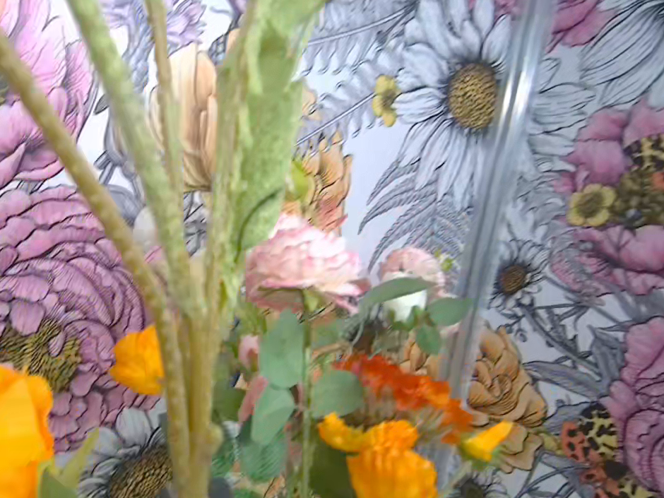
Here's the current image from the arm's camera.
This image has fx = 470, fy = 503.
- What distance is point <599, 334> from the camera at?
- 82 centimeters
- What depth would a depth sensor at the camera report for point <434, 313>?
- 68 centimeters
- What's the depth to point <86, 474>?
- 55 centimeters
